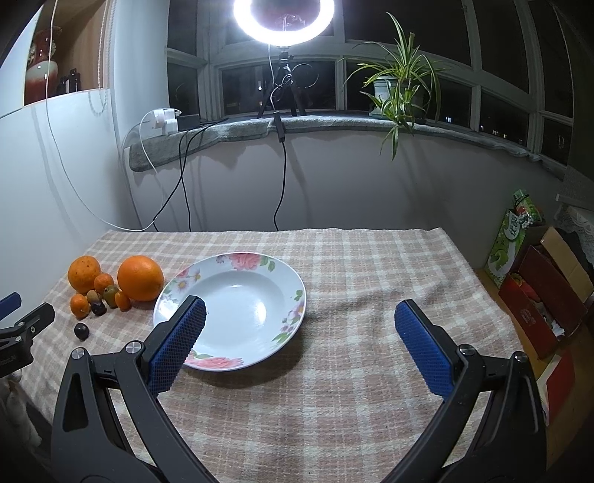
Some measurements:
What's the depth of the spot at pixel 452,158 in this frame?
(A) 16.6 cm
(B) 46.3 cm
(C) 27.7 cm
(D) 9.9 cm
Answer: B
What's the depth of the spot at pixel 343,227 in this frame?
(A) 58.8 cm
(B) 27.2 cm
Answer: A
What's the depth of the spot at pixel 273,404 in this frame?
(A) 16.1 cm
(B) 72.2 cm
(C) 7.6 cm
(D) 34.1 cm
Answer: A
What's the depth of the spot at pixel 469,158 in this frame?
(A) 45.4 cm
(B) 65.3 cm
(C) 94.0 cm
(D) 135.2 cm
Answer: A
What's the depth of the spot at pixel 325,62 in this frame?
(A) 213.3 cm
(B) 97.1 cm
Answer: B
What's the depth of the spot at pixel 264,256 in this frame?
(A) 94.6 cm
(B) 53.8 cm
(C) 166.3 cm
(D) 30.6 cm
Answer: D
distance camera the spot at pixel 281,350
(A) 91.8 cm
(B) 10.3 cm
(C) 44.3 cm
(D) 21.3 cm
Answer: D
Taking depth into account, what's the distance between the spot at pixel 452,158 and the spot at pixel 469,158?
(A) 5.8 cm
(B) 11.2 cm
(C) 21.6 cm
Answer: A
